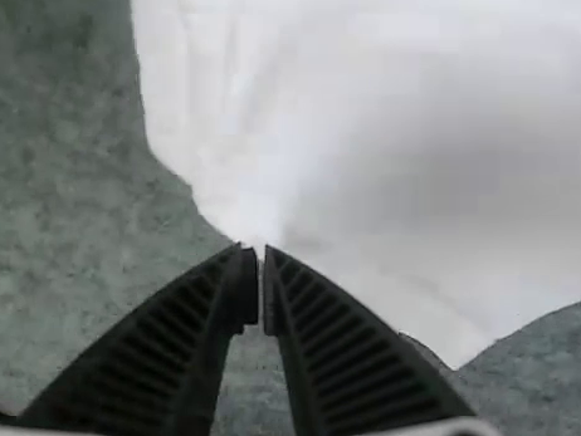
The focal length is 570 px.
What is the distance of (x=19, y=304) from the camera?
18.9 centimetres

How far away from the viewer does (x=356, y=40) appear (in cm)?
11.9

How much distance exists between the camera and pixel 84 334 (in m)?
0.20

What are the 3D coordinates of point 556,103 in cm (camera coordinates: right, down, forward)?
(5.8, -2.5, 12.3)

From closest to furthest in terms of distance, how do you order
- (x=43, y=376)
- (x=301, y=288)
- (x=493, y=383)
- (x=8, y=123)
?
(x=301, y=288) < (x=8, y=123) < (x=493, y=383) < (x=43, y=376)

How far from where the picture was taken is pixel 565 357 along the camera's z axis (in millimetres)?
176

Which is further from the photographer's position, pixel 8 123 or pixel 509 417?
pixel 509 417

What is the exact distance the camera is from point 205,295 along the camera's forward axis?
0.384 ft

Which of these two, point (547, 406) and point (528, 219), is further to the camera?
point (547, 406)

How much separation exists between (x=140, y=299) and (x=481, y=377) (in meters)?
0.11

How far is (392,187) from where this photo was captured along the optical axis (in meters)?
0.14

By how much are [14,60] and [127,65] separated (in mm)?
27

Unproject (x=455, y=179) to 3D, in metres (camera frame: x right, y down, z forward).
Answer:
(0.040, -0.009, 0.137)

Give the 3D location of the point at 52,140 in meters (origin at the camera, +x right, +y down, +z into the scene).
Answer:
(-0.061, -0.020, 0.145)

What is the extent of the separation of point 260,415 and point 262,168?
114 millimetres

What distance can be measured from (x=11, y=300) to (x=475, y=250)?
145 millimetres

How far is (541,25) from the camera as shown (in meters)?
0.11

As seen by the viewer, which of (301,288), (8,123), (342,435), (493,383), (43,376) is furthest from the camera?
(43,376)

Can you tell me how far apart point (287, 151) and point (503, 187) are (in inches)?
2.09

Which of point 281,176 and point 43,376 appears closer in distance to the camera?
point 281,176

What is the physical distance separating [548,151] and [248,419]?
0.15 metres

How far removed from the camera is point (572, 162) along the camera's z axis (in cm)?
13.2

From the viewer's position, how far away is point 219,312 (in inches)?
4.41
